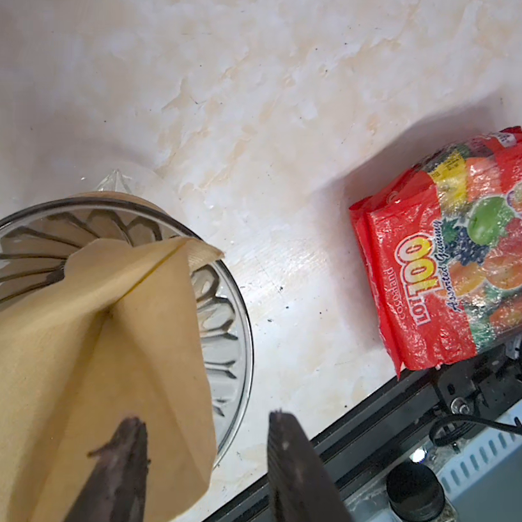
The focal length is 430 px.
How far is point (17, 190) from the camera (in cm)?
29.8
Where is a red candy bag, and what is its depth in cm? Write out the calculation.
Pixel: (473, 255)
Endpoints: (441, 150), (498, 342)
Span in the image = sqrt((498 - 441)**2 + (342 - 150)**2) = 200 px
Real span ~ 15.2 cm
Distance = focal length * real span / span in the image = 430 * 15.2 / 200 = 32.7 cm
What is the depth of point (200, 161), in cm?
32.1
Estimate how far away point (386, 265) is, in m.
0.317
